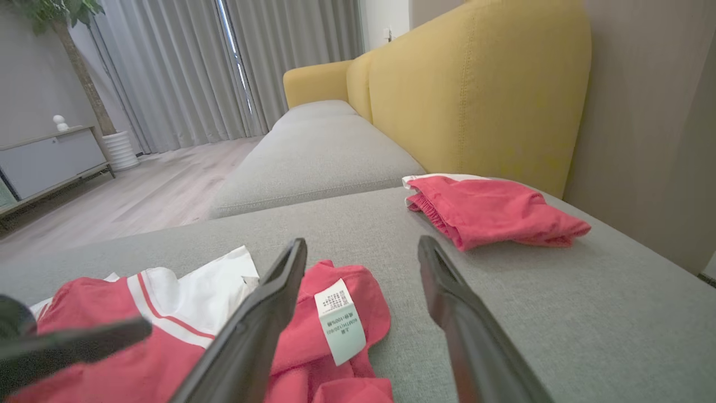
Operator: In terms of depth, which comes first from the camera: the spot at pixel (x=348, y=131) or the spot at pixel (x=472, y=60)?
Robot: the spot at pixel (x=472, y=60)
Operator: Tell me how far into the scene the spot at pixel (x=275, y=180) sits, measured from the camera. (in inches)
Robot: around 26.9 in
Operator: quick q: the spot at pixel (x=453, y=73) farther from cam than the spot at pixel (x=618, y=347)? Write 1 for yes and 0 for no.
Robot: 1
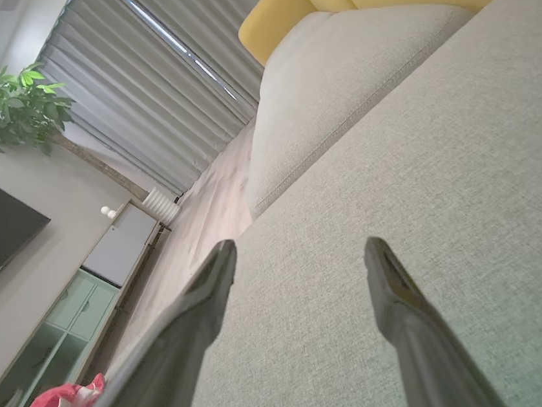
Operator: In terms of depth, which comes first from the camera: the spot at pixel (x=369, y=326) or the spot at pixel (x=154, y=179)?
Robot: the spot at pixel (x=369, y=326)
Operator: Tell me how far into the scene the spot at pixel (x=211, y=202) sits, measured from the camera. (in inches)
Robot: around 102.7 in
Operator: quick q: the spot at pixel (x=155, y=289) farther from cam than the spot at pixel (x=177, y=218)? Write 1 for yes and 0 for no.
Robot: 0
